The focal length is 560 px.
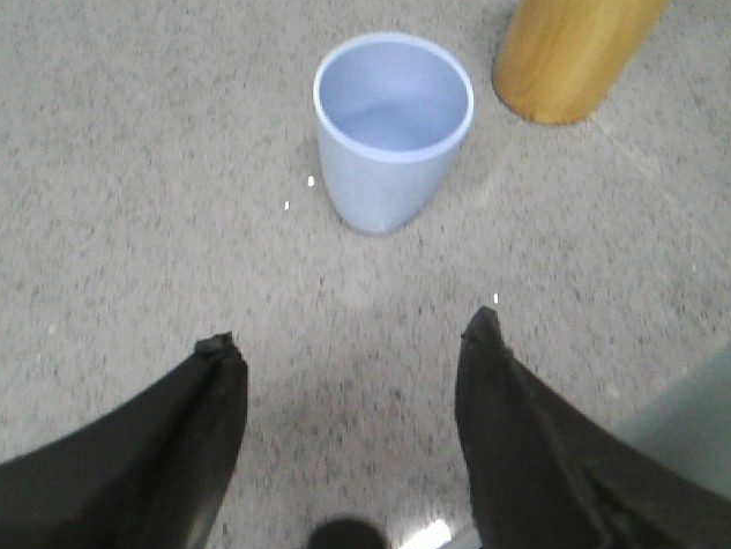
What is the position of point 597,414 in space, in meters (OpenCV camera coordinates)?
(0.130, 0.078, 0.323)

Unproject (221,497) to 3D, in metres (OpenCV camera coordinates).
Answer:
(-0.026, 0.041, 0.106)

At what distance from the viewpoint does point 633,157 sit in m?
0.394

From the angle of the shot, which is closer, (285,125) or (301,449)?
(301,449)

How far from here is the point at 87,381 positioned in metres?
0.311

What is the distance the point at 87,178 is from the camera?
360 mm

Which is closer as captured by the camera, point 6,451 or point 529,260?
point 6,451

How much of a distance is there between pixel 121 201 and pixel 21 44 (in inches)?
6.15

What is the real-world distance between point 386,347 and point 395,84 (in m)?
0.148

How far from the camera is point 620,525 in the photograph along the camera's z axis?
0.068 m

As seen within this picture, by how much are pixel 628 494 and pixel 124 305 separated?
0.311 meters

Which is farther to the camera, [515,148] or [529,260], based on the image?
[515,148]

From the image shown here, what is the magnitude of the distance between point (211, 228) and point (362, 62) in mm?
139

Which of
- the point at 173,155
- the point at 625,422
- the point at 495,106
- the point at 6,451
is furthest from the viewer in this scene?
the point at 495,106

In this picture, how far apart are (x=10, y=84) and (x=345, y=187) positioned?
0.262 meters

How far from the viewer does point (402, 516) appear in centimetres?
29.5

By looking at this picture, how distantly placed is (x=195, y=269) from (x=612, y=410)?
0.254 meters

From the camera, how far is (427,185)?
0.969 ft

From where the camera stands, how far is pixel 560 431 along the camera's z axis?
82 millimetres

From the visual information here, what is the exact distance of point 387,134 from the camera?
337mm

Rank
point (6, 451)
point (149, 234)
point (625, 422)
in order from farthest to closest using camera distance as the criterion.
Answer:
point (149, 234), point (625, 422), point (6, 451)

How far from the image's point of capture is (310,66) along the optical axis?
409 millimetres

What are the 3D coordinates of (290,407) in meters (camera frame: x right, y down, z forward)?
(-0.041, 0.072, 0.313)
